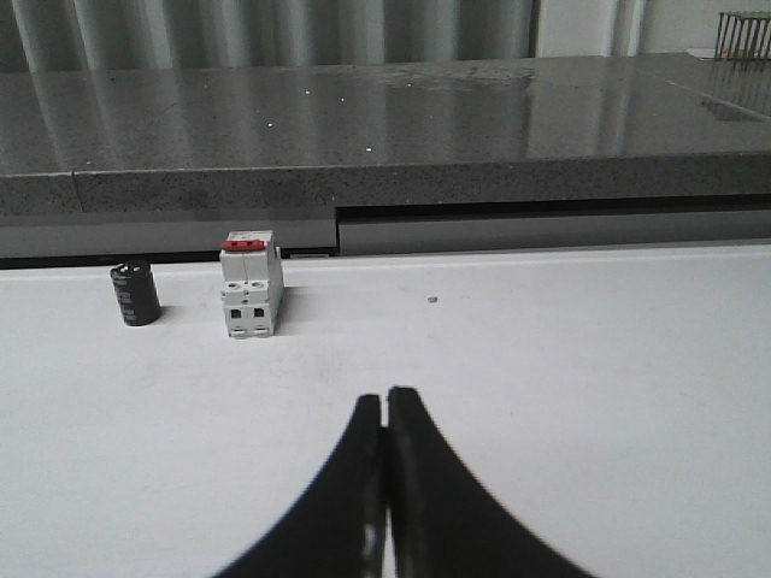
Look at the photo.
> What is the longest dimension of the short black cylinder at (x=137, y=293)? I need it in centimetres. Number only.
5.3
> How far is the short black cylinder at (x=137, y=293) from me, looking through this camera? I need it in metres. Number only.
0.472
